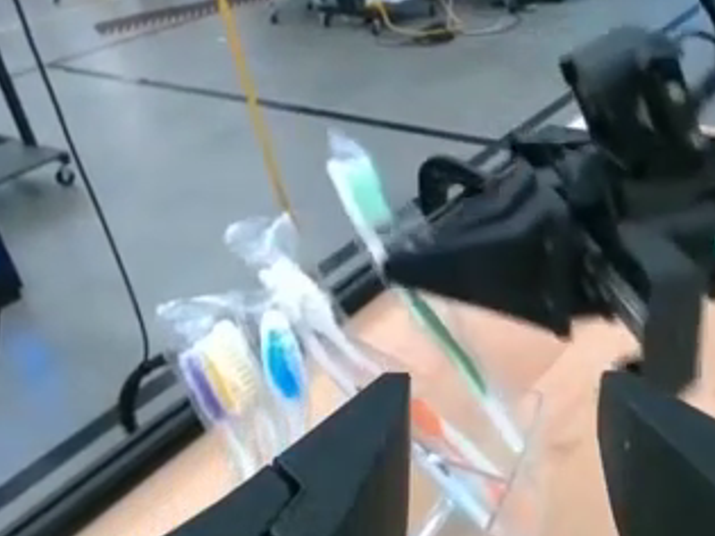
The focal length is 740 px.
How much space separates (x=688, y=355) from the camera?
0.227 metres

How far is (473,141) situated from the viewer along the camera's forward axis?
2.896 metres

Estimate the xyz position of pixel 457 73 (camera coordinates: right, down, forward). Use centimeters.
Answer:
(50.4, -96.9, 364.4)

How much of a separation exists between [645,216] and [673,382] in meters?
0.068

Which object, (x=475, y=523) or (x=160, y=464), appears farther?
(x=160, y=464)

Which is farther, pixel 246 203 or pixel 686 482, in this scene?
pixel 246 203

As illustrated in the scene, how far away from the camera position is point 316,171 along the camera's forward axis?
2.897 metres

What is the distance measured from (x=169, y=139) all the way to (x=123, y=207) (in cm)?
65.0

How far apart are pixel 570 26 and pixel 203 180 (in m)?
2.373

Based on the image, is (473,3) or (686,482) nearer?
(686,482)

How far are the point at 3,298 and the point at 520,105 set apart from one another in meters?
2.122

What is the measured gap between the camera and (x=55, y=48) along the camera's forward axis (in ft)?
16.135

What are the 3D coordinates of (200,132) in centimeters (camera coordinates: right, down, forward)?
(-70.8, -62.0, 346.3)

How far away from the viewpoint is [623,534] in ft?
0.302

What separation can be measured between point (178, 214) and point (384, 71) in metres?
1.585

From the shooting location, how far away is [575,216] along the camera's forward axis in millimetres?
274

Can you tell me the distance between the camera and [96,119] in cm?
382.4

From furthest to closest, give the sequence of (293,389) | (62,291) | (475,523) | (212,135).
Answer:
(212,135), (62,291), (475,523), (293,389)

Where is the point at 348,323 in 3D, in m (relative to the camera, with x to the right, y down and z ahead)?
(-0.006, 0.042, 0.563)

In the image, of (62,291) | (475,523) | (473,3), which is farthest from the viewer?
(473,3)

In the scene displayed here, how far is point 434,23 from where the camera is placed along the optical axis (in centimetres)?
440.2

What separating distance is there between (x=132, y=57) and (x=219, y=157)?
2.011 meters

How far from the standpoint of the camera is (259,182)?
9.490 ft
